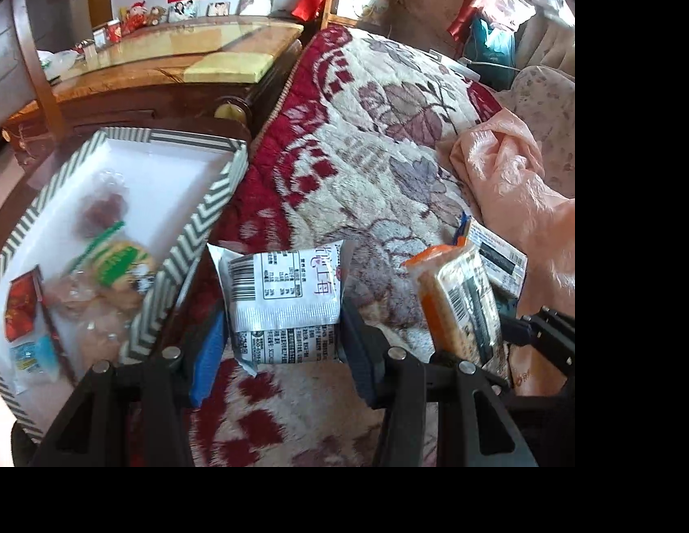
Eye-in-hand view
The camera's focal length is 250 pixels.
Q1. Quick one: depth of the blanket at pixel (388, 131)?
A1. 39.1 cm

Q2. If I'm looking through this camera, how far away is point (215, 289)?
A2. 20.1 cm

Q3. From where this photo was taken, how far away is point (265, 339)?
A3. 9.8 cm

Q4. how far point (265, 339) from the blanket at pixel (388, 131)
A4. 41.5 cm

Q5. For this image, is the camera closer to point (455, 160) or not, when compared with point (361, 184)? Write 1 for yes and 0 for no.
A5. 0

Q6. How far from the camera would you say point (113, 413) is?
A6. 4.4 cm

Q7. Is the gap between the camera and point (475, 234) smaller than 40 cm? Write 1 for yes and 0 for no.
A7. 1

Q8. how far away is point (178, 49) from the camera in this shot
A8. 53.8 cm

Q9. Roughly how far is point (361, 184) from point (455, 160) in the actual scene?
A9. 26.0 cm

